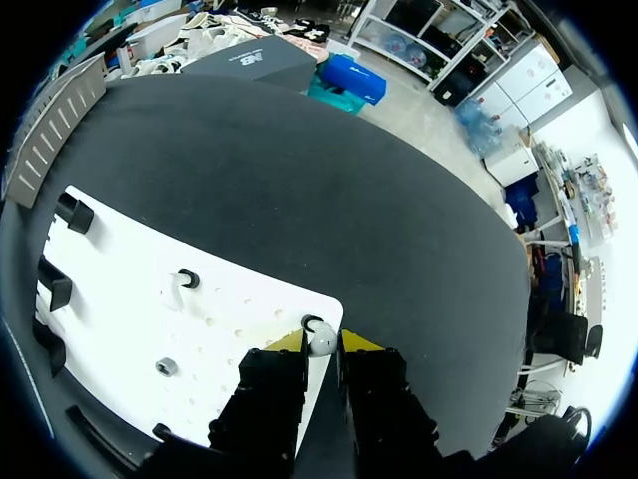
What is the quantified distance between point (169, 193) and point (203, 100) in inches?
4.48

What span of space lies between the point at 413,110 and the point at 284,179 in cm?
210.4

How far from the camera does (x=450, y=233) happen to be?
0.193 metres

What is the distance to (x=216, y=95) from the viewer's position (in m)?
0.165

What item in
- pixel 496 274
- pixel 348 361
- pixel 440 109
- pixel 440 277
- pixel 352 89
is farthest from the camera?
pixel 440 109

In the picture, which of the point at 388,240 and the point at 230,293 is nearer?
the point at 230,293

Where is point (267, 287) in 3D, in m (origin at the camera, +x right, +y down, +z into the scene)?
(-0.032, 0.029, 0.124)

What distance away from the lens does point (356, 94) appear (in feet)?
2.917

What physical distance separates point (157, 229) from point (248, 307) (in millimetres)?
89

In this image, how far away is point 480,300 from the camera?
0.608 ft

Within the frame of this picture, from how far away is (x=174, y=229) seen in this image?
12.3 centimetres

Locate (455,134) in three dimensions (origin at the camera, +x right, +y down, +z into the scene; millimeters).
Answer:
(1477, -1179, 1748)

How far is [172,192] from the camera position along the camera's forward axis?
5.10 inches

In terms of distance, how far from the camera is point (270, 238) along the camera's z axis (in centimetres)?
14.1

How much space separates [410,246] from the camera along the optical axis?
6.76 inches

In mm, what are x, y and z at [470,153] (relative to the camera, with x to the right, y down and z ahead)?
(1641, -973, 1732)

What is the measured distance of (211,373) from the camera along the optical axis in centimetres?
9.8

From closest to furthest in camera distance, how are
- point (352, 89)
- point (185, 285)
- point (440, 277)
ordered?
point (185, 285) < point (440, 277) < point (352, 89)

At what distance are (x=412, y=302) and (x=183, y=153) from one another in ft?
0.752

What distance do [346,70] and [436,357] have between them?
45.01 inches

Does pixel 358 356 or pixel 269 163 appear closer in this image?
pixel 358 356

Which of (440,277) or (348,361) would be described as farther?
(440,277)

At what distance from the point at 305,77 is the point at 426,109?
1.924m
